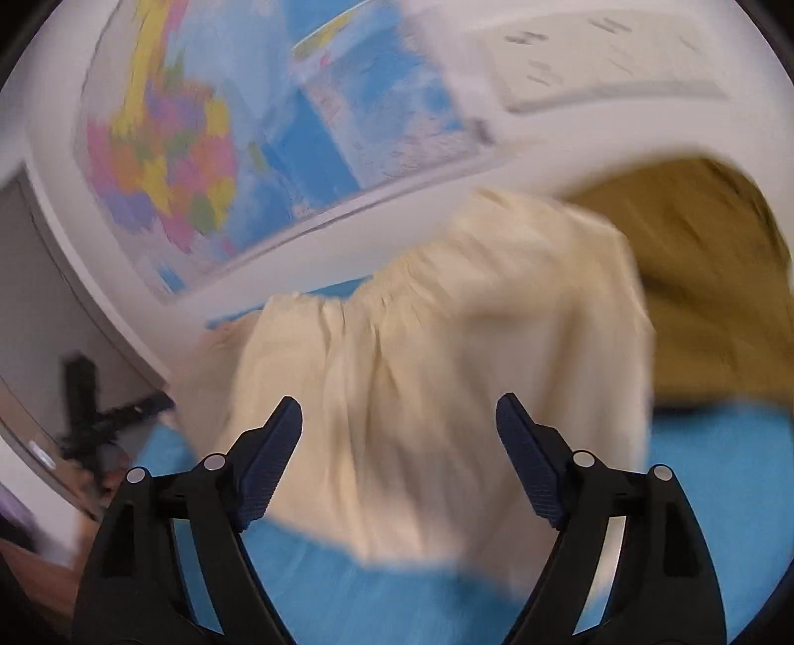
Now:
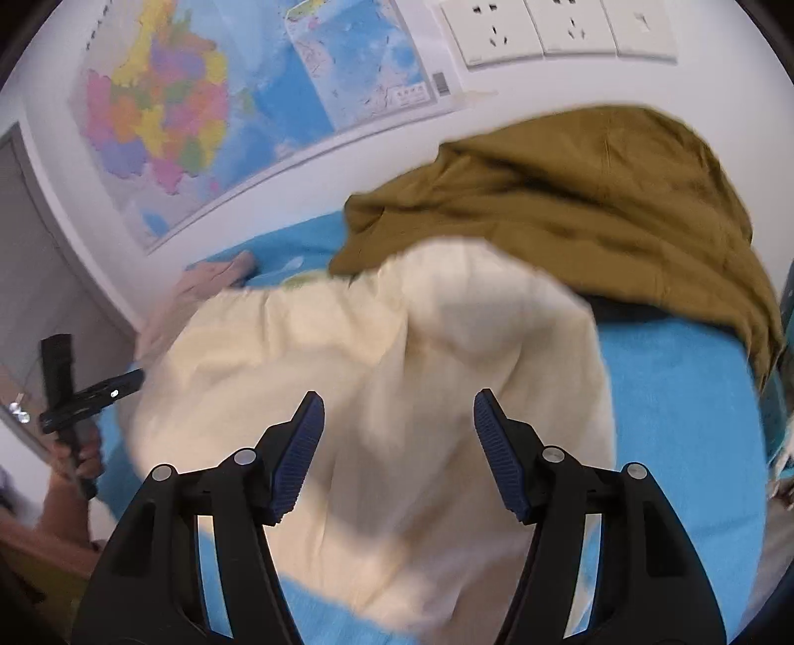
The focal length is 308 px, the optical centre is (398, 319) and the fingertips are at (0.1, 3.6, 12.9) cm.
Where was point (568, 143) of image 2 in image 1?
[637, 215]
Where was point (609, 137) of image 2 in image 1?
[675, 205]
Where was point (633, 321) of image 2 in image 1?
[695, 417]
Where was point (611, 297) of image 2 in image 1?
[678, 404]
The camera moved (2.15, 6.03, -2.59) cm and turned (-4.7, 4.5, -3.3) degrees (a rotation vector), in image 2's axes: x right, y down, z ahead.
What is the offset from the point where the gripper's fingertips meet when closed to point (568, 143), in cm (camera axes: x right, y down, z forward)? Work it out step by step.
In image 1: (637, 215)
Lens distortion: too large to triangulate
Depth by eye ≈ 18.8 cm
Right of the camera ≈ 13.6 cm
Down from the camera ≈ -14.1 cm
Offset = (right, down, depth) - fingertips = (13.6, -14.1, 18.8) - (0.1, 3.6, 12.9) = (13.5, -17.7, 5.9) cm
Is that point where the fingertips would close? no
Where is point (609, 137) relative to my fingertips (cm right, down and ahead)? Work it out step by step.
In image 1: (675, 205)
Lens distortion: too large to triangulate
Depth by eye ≈ 17.5 cm
Right of the camera ≈ 17.4 cm
Down from the camera ≈ -15.1 cm
Offset = (right, down, depth) - fingertips = (17.4, -15.1, 17.5) - (0.1, 3.6, 12.9) = (17.3, -18.7, 4.6) cm
Is that point where the fingertips would close? no
